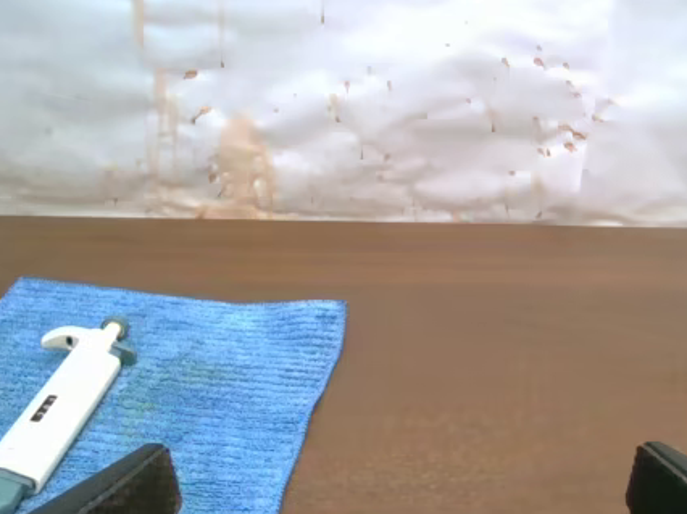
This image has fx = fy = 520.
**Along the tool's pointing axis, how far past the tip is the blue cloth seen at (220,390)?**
198 mm ahead.

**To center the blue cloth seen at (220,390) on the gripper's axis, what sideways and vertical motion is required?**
In gripper coordinates, pointing the fingers straight at the blue cloth seen at (220,390) calls for a shift of 126 mm to the left and 144 mm down.

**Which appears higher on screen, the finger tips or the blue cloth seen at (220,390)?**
The blue cloth seen at (220,390) is higher in the picture.

